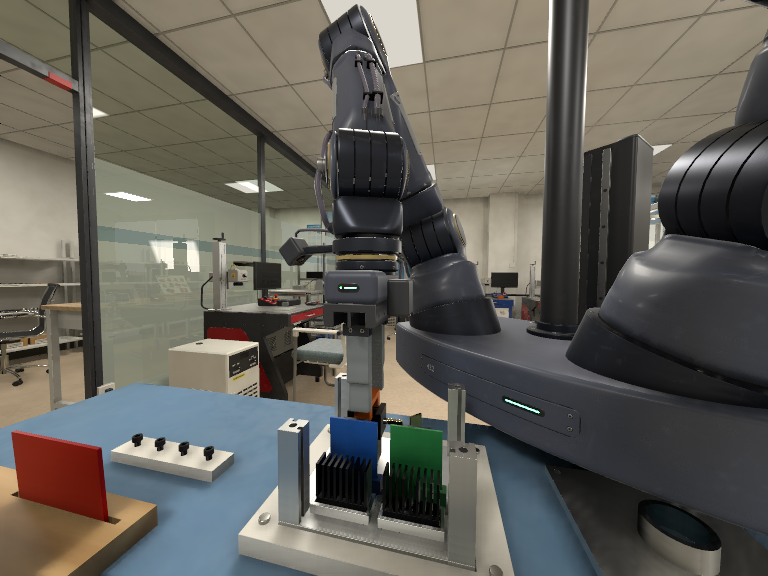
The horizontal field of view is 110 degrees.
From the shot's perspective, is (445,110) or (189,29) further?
(445,110)

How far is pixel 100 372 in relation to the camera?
1.63m

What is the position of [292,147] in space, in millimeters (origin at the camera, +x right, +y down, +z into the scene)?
(-1176, -1805, 3476)

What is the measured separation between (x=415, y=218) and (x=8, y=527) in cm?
56.5

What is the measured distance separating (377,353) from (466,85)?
2815 millimetres

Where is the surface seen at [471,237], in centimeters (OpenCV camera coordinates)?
(182.4, -105.3, 564.0)

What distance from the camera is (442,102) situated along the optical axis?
8.392 ft

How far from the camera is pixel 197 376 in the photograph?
169.4 centimetres

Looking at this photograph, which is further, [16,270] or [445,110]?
[16,270]

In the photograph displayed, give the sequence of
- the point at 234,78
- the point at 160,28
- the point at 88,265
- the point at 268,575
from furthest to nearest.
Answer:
the point at 234,78 → the point at 160,28 → the point at 88,265 → the point at 268,575

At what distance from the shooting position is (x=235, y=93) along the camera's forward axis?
2.45m

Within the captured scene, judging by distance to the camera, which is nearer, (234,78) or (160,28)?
(160,28)

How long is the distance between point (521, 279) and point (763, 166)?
584.1cm

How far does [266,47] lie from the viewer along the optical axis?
1.95 m

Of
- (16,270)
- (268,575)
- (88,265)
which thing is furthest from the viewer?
(16,270)

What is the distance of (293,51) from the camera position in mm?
1987

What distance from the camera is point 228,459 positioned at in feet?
0.98

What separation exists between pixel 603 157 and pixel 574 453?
46.3cm

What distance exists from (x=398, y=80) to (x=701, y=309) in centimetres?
271.8

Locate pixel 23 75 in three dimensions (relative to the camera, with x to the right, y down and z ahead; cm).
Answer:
(-299.3, -176.4, 224.5)

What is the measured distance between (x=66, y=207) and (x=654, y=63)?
6.85 meters

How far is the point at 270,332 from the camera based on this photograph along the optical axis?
7.028 ft

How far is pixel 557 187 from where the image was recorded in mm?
414
